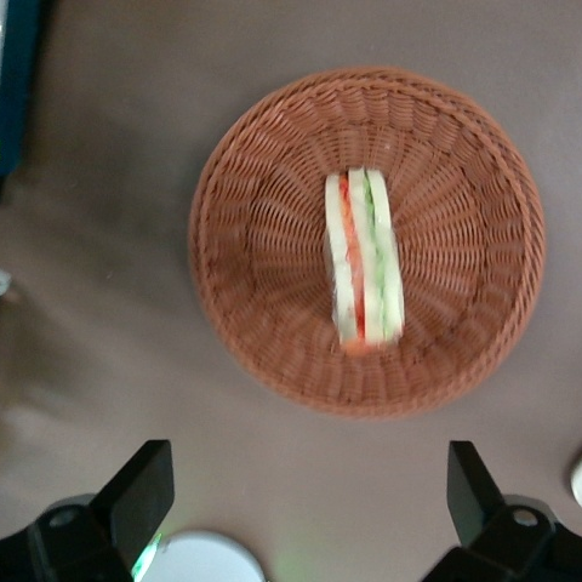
Which way should you move, and how far in each direction, so you point directly at the basket weave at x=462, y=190? (Unit: millimetres) Use signs: + is right and down. -> 110, -102
Depth estimate for the basket weave, please. (Unit: millimetres) -> 400
